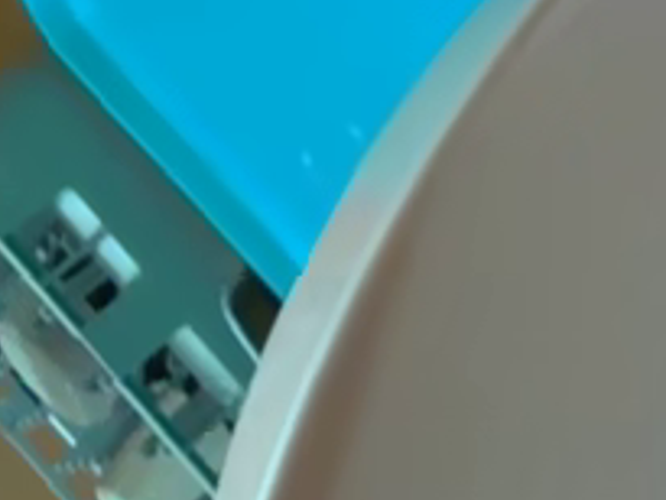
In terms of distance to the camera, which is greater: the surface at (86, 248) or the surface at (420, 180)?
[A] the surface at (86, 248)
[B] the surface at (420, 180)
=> A
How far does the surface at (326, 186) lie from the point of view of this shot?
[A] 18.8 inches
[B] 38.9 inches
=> A
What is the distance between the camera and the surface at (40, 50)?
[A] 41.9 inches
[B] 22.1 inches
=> B
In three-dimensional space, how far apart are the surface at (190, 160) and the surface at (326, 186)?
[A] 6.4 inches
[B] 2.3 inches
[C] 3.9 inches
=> C
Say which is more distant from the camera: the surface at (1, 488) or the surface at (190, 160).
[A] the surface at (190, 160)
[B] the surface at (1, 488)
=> B
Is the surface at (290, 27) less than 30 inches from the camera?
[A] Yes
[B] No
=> A
